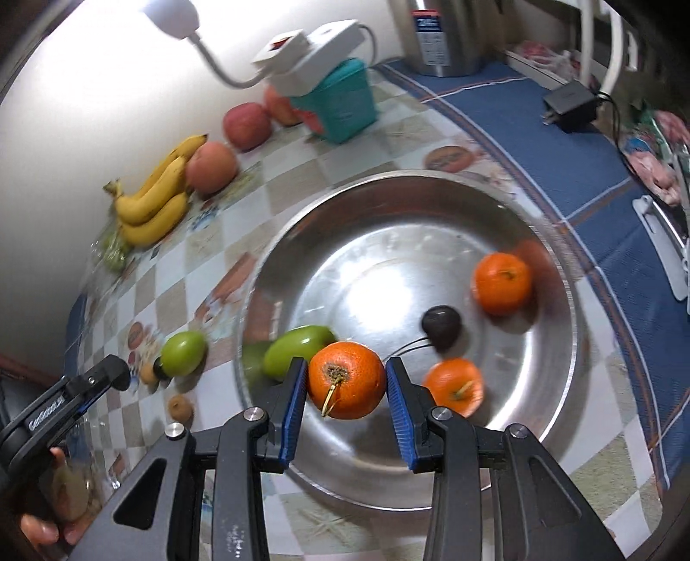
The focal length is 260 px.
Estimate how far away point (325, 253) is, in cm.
21.4
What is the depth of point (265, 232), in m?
0.253
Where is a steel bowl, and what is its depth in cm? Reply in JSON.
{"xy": [565, 371], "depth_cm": 10.8}
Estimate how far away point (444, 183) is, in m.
0.171
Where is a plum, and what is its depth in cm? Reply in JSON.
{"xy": [441, 326], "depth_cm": 15.2}
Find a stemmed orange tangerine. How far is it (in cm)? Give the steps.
Location: (346, 380)
Opposite edges: (347, 341), (347, 420)
Apparent size = 420 − 341 = 79 px
Actual size ≈ 3.5 cm
Depth = focal length × actual size / apparent size = 260 × 3.5 / 79 = 11.5 cm
